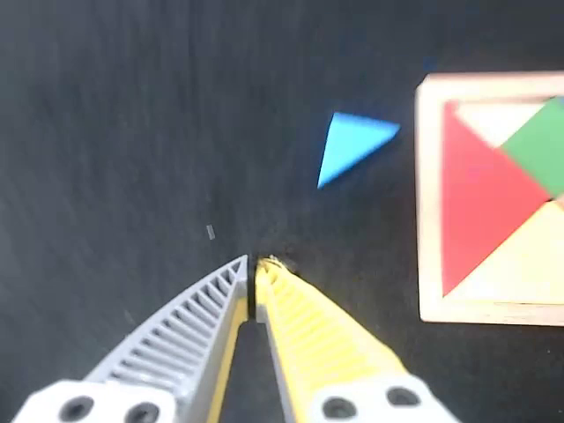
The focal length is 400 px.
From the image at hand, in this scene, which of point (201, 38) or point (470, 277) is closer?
point (470, 277)

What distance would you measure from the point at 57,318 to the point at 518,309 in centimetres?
24.9

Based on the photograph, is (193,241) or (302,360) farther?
(193,241)

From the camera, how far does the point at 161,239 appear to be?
23.1cm

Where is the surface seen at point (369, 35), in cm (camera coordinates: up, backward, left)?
(9.3, -21.9, -5.3)

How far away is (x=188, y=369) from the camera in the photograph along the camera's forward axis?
83mm

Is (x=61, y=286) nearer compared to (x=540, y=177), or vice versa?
(x=540, y=177)

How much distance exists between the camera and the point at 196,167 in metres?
0.23

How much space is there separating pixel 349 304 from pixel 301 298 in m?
0.11

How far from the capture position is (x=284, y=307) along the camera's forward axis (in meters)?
0.11

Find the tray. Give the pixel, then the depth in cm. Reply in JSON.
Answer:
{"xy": [427, 203], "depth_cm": 19.9}

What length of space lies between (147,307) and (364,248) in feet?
0.41

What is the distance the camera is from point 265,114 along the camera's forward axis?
225mm

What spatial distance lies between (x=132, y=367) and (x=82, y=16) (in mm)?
244

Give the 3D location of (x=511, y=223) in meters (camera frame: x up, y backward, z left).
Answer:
(-0.008, -0.192, -0.114)

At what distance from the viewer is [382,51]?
0.22m

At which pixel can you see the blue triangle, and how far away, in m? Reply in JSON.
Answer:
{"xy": [352, 146], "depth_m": 0.206}

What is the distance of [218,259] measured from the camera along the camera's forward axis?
0.733 ft

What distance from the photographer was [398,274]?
20.5 cm
